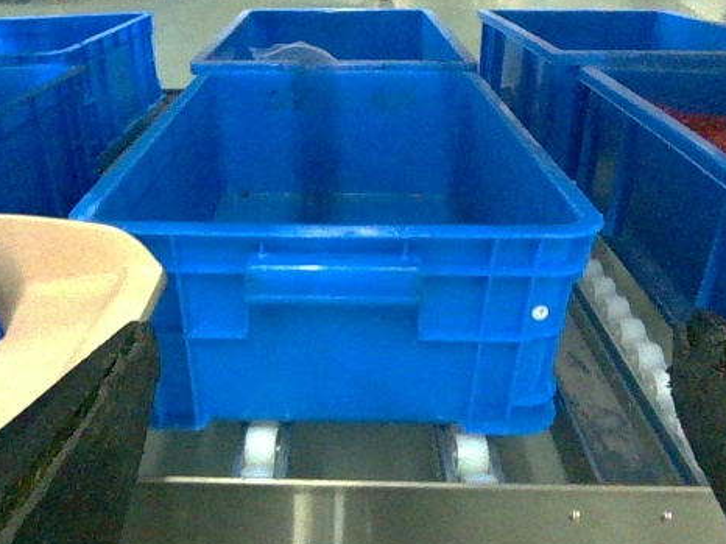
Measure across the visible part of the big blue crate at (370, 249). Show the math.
True size ≈ 25.7 cm
Opposite edges: (148, 246), (587, 253)
Apparent size = √((587 − 148)² + (253 − 246)²) = 439 px
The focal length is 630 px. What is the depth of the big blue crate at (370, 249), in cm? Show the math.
Distance from the camera = focal length × true size ÷ apparent size = 630 × 25.7 ÷ 439 = 36.9 cm
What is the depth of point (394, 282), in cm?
35.9
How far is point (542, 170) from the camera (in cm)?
44.5
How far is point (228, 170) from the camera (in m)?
0.80
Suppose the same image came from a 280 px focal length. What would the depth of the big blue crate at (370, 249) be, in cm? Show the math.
Distance from the camera = focal length × true size ÷ apparent size = 280 × 25.7 ÷ 439 = 16.4 cm
